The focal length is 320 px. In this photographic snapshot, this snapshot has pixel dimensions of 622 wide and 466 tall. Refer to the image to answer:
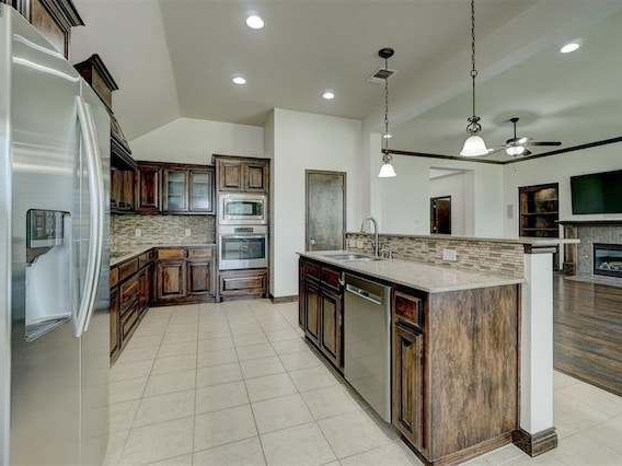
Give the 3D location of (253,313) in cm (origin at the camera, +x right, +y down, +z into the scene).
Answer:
(-78, 111, 450)

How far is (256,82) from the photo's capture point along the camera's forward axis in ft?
13.8

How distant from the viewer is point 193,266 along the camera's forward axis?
5011mm

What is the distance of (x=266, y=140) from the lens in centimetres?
567

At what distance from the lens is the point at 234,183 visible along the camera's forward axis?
16.9 ft

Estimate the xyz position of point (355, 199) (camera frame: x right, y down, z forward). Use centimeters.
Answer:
(77, -57, 550)

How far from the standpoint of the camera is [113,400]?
2318mm

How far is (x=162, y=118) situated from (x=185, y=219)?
1.61 metres

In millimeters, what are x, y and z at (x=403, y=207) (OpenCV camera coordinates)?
(2122, -589, 7287)

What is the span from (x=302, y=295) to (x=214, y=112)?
357 cm

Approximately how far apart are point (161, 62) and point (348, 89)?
7.37 feet

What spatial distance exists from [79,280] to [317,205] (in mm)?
4252

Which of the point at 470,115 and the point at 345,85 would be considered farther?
the point at 470,115

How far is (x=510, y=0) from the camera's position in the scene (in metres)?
2.52

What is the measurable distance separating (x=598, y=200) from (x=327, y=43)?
6.80 m

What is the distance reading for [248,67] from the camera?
382 centimetres

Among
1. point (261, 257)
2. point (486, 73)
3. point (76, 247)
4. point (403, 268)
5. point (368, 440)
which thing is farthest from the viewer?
point (261, 257)

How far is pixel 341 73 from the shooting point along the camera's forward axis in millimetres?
3885

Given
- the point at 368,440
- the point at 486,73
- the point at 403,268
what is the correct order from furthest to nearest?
1. the point at 486,73
2. the point at 403,268
3. the point at 368,440

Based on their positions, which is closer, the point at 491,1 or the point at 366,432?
the point at 366,432

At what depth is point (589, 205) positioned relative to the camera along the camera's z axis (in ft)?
21.9

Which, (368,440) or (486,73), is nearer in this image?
(368,440)

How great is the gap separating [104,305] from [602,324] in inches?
194
